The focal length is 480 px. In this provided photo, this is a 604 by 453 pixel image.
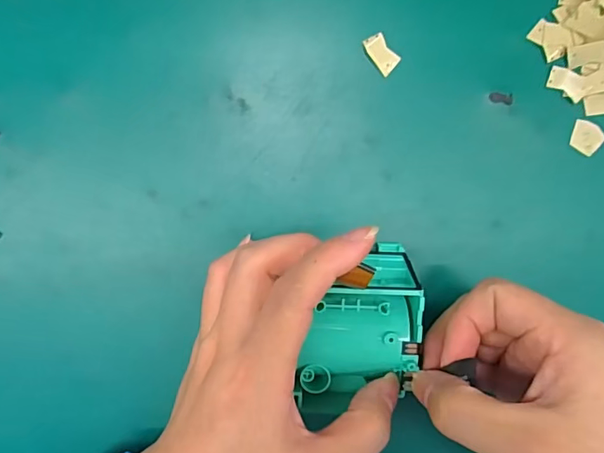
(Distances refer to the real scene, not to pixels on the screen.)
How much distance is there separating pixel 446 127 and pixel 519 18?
0.202ft

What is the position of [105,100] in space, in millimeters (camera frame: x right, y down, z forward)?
(-102, -65, 247)

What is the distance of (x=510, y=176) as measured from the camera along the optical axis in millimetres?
266

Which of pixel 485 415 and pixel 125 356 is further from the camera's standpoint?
pixel 125 356

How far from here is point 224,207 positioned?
256 millimetres

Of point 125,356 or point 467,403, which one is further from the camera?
point 125,356

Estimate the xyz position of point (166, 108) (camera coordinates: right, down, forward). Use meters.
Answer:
(-0.071, -0.061, 0.250)

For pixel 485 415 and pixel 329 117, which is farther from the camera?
pixel 329 117

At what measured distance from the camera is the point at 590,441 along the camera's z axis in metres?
0.180

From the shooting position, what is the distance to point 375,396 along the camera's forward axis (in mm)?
212

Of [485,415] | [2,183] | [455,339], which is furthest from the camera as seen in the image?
[2,183]

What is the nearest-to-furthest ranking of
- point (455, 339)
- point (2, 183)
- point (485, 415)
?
point (485, 415) < point (455, 339) < point (2, 183)

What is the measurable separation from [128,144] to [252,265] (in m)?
0.100

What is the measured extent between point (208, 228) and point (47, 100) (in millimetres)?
106

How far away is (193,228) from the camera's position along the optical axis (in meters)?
0.255

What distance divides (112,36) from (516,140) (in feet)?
0.697

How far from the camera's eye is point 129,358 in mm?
255

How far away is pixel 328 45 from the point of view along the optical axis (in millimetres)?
255

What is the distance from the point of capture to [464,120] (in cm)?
26.0

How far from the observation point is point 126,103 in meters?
0.248

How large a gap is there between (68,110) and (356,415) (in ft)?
0.681

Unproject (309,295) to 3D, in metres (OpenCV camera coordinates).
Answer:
(0.002, 0.028, 0.193)

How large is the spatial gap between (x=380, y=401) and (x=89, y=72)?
0.215 meters
